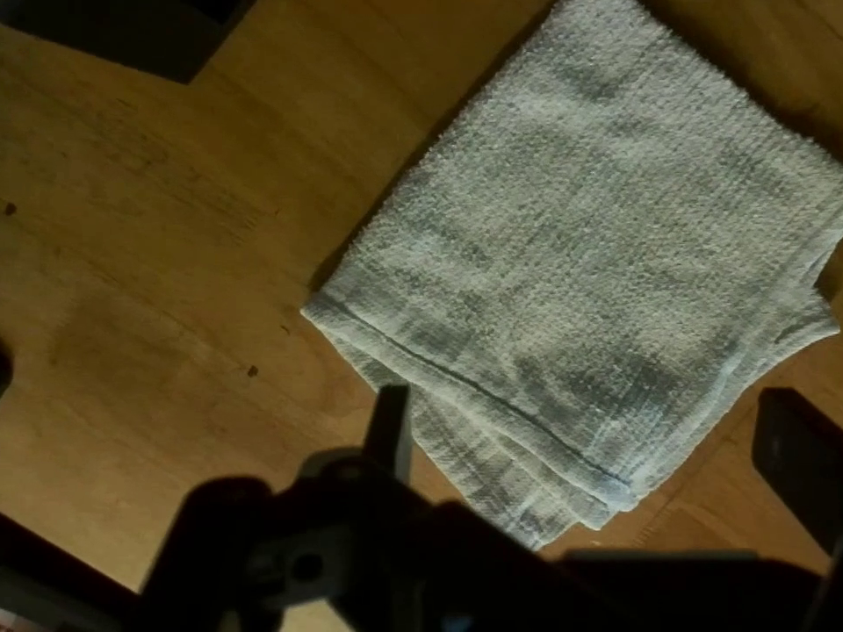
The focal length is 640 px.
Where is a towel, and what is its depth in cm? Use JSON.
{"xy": [576, 275], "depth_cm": 31.4}
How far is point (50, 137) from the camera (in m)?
0.31
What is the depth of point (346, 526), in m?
0.10
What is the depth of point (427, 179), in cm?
30.3
